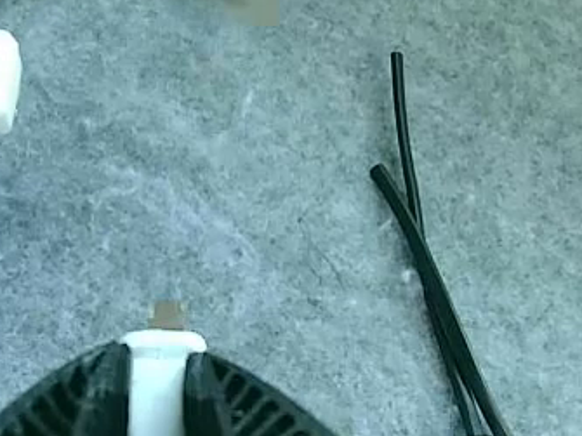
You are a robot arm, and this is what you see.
how far between the spot at (297, 233) and the spot at (396, 167)
A. 4.7 cm
B. 8.6 cm
Answer:
A
how far between the spot at (37, 58) and the spot at (56, 290)
A. 30.7 cm
B. 7.5 cm
C. 12.0 cm
D. 19.2 cm
Answer:
B
how far between the spot at (183, 292) and the spot at (235, 226)
A. 5.4 cm
B. 2.8 cm
C. 1.4 cm
D. 0.8 cm
Answer:
B
Which is nearer to us in this shot, the spot at (56, 290) or the spot at (370, 108)?
A. the spot at (370, 108)
B. the spot at (56, 290)
Answer:
B
Give me the depth of the spot at (183, 292).
A. 41.5 cm
B. 22.7 cm
C. 75.9 cm
D. 138.8 cm
Answer:
B
How much distance separates the camera from the spot at (235, 226)?
A. 24.1 cm
B. 6.2 cm
C. 12.3 cm
Answer:
A
Estimate depth: the spot at (396, 167).
A. 54.4 cm
B. 108.8 cm
C. 27.2 cm
Answer:
C
